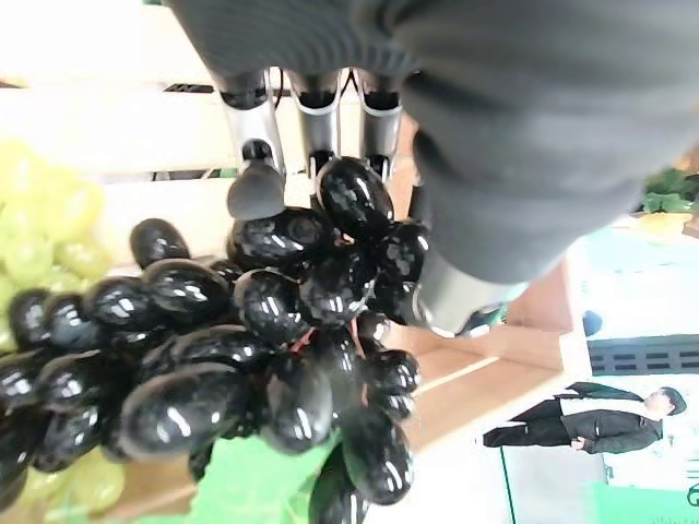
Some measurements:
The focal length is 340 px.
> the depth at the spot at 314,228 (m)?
0.106 meters
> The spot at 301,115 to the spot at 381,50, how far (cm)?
7.7 centimeters
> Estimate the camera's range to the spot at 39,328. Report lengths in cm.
10.6 centimeters
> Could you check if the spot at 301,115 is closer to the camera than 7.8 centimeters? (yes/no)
no
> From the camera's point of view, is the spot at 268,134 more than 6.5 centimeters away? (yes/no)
yes
